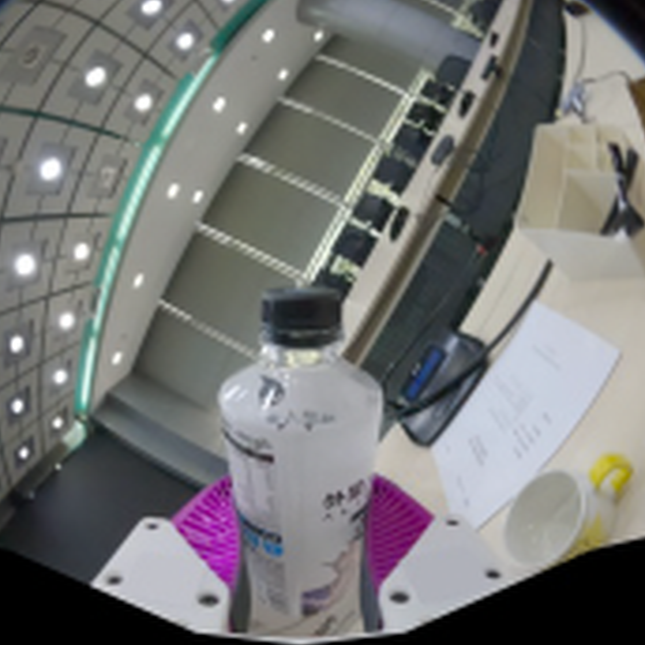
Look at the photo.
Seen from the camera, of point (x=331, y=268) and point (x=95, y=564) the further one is point (x=331, y=268).
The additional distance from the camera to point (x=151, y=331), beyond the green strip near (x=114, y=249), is 206 centimeters.
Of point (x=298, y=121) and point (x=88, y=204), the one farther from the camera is point (x=298, y=121).
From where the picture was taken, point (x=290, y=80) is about 461 centimeters away.
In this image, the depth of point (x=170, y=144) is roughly 277 centimeters.
